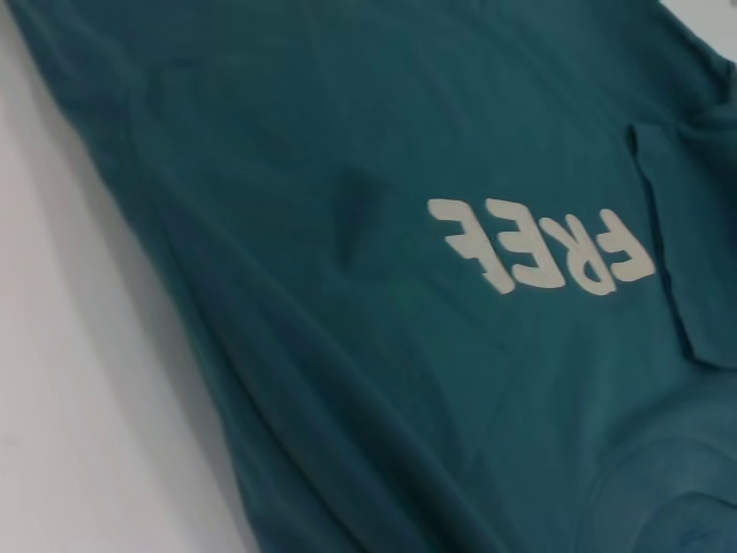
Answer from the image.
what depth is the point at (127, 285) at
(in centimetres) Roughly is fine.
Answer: I'd estimate 23 centimetres.
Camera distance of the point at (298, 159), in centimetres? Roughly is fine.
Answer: Depth: 30 centimetres.
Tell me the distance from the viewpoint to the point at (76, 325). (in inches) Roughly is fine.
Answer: 9 inches.
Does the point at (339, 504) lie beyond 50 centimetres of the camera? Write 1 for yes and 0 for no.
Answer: 0
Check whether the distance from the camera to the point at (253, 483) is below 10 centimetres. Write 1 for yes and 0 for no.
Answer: 0
